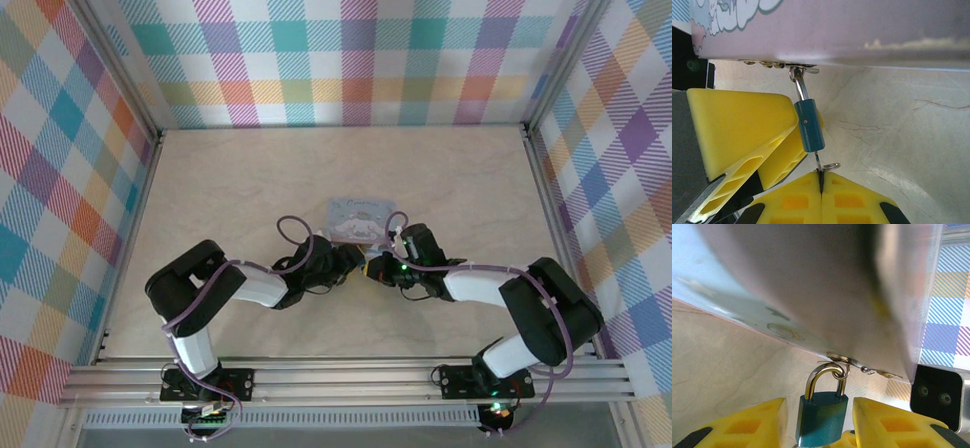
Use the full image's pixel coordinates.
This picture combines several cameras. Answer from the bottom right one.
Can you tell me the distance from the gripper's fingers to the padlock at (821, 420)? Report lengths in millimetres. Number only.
8
